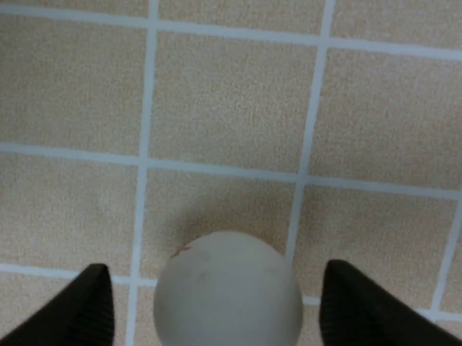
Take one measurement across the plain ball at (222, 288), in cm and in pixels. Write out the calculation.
Actual span ≈ 3.8 cm
Edges: (156, 288), (299, 288)
Span in the image = 299 - 156 = 143 px
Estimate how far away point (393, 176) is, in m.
0.131
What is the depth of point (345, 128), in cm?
12.8
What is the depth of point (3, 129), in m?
0.130
